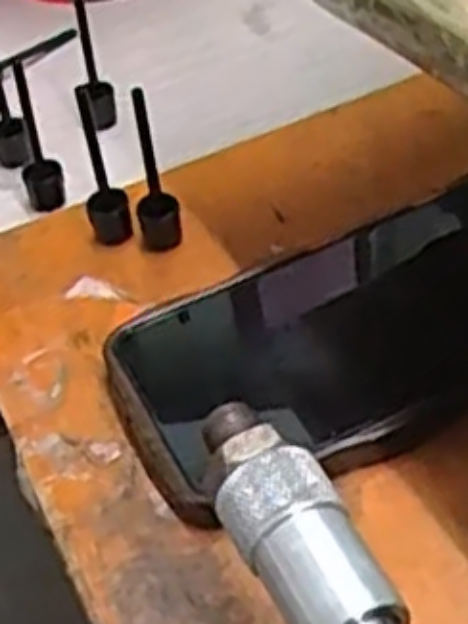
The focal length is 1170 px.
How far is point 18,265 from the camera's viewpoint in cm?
41.4

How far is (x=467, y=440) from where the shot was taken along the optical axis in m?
0.332

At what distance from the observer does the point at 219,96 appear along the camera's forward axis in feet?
1.582

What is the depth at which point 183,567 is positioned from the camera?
0.321 meters

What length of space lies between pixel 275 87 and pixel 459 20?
23.1 centimetres

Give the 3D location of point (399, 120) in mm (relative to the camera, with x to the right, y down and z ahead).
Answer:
(63, -73, 444)

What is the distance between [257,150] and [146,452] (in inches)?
5.91

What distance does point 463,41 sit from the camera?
0.828 feet

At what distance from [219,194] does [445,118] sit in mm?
95

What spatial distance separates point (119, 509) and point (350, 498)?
6.4 cm

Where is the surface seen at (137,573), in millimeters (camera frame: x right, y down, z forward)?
(-26, 70, 321)

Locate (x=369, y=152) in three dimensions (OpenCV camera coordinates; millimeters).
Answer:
(50, -59, 430)

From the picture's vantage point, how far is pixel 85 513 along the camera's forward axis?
0.335 meters

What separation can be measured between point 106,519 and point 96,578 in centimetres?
1.9

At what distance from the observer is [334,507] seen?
24.2 cm

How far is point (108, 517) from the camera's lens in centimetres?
33.4

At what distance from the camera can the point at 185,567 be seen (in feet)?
1.052
